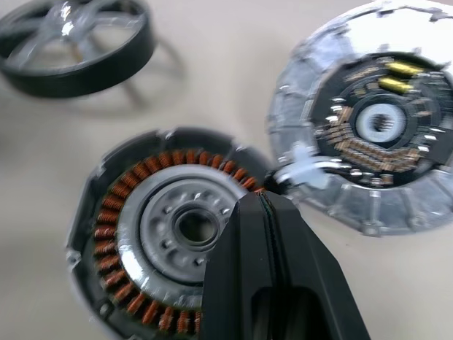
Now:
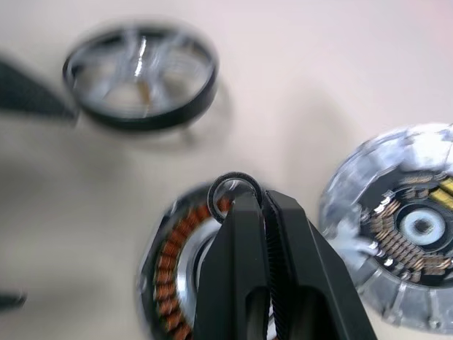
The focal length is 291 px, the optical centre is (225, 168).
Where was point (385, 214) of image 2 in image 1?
[340, 121]
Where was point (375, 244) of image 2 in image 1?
[336, 156]
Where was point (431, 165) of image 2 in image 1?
[371, 50]
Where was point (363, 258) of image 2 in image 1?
[327, 175]
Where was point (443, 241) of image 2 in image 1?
[406, 129]
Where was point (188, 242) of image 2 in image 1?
[128, 197]
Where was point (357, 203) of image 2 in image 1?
[307, 117]
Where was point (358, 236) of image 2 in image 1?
[317, 152]
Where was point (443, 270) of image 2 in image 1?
[413, 161]
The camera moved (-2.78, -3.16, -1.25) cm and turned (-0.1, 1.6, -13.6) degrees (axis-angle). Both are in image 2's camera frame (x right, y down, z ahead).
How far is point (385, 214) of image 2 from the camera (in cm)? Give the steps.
Same point in image 1: (340, 121)
Lens distortion: small
With the camera's turn undone = (340, 121) rotated by (0.1, -1.6, 13.6) degrees = (339, 148)
Shift in y = 148 - 214 = -66 px
Pixels from centre = 148 - 168 = -20 px
Depth = (focal length * move down - pixels from centre * move ahead) / shift = (291 * (-3.16) - (-20) * (-1.25)) / (-66) = (-919.56 - 25) / (-66) = -944.56 / (-66) = 14.3 cm
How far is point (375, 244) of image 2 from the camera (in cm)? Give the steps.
Same point in image 1: (336, 156)
Lens distortion: small
With the camera's turn undone = (336, 156) rotated by (0.1, -1.6, 13.6) degrees = (327, 181)
Shift in y = 181 - 244 = -63 px
Pixels from centre = 181 - 168 = 13 px
Depth = (focal length * move down - pixels from centre * move ahead) / shift = (291 * (-3.16) - 13 * (-1.25)) / (-63) = (-919.56 - (-16.25)) / (-63) = -903.31 / (-63) = 14.3 cm
